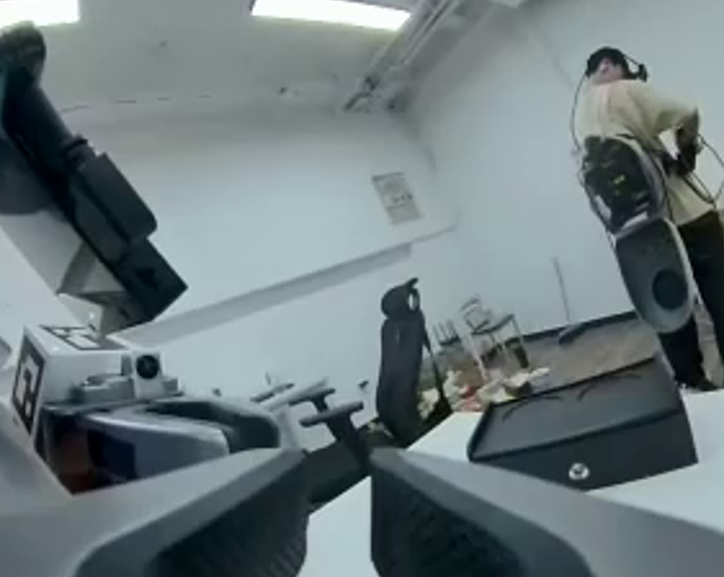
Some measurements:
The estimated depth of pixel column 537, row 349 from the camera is 136 in.
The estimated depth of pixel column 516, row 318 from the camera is 149 in.
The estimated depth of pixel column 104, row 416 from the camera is 7 in.
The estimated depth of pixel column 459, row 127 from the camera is 144 in.
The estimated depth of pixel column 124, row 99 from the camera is 95 in.
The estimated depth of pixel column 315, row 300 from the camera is 123 in.
